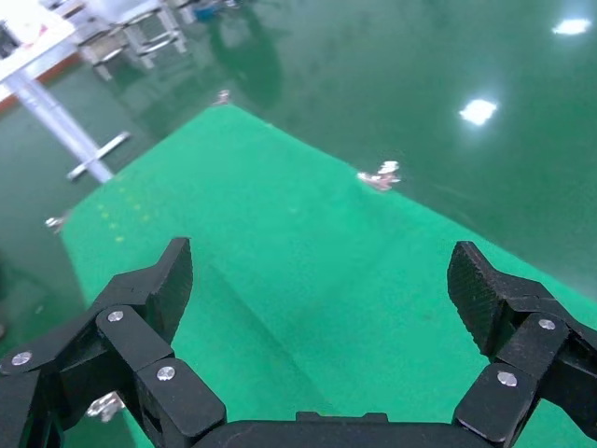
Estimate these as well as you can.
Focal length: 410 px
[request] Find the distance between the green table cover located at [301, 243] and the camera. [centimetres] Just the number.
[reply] 70.3
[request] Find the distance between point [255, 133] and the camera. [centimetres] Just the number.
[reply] 91.7
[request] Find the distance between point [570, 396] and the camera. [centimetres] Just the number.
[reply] 9.6
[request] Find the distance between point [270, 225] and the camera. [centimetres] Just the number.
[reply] 75.7
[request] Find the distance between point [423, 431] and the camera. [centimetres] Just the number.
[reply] 6.9
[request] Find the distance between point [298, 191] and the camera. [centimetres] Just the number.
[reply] 77.4
